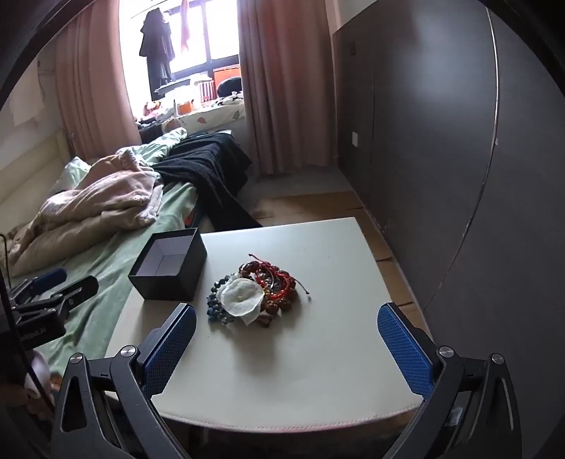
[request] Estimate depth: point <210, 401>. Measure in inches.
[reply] 7 inches
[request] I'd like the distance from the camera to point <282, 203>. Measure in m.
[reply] 1.38 meters
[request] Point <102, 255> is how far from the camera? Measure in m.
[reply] 0.41 meters
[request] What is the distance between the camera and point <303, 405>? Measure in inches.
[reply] 7 inches
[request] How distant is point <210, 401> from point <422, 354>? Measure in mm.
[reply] 232 millimeters
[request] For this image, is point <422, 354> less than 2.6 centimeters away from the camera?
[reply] No
